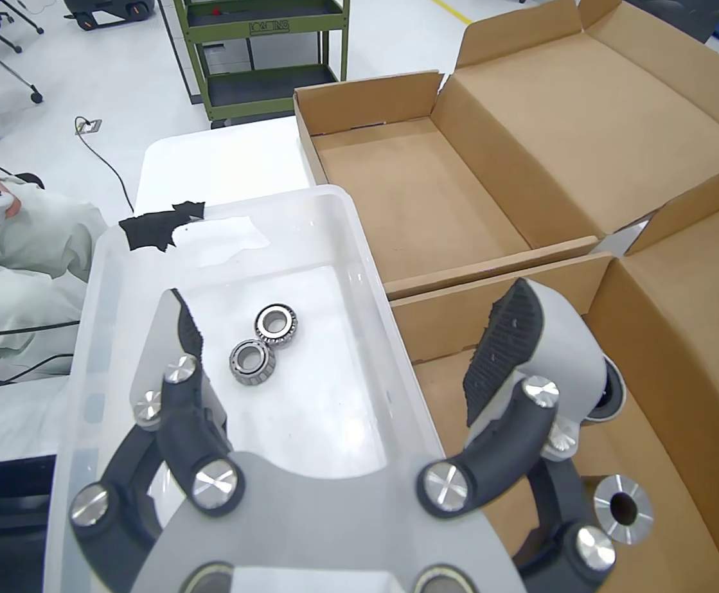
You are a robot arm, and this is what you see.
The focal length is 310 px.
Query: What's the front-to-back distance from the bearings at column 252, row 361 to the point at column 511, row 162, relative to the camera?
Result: 6.4 cm
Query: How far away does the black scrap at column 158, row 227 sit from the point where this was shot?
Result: 22.6 cm
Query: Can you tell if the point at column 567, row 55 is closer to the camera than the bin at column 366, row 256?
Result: Nope
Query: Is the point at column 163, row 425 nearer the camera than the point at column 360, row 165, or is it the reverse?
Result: The point at column 163, row 425
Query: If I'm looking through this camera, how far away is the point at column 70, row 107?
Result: 144.5 cm
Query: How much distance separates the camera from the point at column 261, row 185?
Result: 37.5 cm
